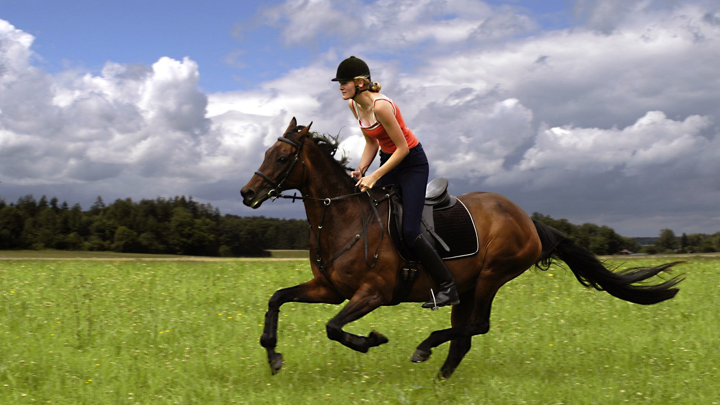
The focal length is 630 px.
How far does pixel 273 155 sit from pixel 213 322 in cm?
457

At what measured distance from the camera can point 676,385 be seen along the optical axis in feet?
22.3

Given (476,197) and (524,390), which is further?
(476,197)

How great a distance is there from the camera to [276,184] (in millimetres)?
6328

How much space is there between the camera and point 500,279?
7.48 m

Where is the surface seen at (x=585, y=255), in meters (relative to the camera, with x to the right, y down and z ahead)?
(2.97, 0.70, 8.27)

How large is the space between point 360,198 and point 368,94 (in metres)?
1.16

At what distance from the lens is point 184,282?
13094 mm

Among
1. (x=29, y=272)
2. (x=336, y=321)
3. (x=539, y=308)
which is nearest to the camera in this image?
(x=336, y=321)

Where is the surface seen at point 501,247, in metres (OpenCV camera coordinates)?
(1.66, 0.53, 7.37)

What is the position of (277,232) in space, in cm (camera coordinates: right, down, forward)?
(-260, 96, 1972)

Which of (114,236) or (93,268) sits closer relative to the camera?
(93,268)

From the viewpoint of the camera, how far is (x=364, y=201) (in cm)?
689

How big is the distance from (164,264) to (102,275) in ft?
6.62

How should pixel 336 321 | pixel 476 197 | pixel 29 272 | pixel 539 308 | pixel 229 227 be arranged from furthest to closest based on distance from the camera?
pixel 229 227 → pixel 29 272 → pixel 539 308 → pixel 476 197 → pixel 336 321

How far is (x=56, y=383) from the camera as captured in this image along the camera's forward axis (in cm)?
684

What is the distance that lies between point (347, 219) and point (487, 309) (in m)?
2.05

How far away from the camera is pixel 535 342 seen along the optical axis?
9219 millimetres

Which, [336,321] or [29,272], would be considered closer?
[336,321]

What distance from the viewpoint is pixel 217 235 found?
64.1ft

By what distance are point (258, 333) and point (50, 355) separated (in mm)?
2820

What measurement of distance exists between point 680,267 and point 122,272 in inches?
540

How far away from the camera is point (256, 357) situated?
313 inches
